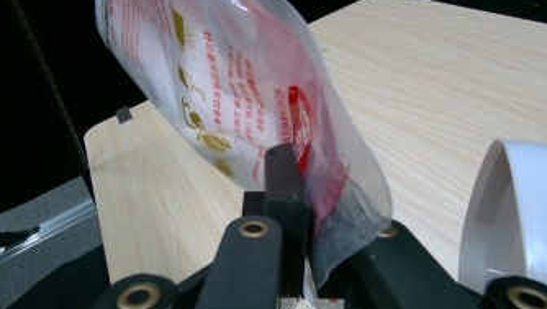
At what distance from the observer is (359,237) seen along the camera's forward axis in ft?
0.225

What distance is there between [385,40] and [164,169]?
36.8cm

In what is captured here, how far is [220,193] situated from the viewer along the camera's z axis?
369 millimetres

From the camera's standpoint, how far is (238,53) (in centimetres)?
12.1

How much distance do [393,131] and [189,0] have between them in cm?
29.8

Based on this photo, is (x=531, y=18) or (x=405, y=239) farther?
(x=531, y=18)

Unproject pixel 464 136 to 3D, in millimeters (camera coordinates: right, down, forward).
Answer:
(186, -18, 349)

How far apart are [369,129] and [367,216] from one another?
336 millimetres

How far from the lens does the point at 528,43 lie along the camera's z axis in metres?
0.441

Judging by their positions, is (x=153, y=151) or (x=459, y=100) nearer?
(x=459, y=100)

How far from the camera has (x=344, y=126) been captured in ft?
0.242

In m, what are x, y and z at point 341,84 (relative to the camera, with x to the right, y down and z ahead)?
(0.089, -0.093, 0.468)

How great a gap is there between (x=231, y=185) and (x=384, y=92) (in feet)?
0.713

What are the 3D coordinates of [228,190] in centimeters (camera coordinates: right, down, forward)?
(-4.7, 3.7, 37.0)

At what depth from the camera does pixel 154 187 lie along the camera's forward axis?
40.3 cm

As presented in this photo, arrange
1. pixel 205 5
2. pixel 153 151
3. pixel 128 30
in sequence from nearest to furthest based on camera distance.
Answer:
pixel 205 5 → pixel 128 30 → pixel 153 151

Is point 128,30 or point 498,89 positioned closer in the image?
point 128,30

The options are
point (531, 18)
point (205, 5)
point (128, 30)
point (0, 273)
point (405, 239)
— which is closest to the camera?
point (405, 239)

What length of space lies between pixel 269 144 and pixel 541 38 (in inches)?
18.63

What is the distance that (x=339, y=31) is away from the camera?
59.0 centimetres

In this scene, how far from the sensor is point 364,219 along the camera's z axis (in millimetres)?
68

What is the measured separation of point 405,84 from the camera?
0.438 meters

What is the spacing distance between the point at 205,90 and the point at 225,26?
0.038 m
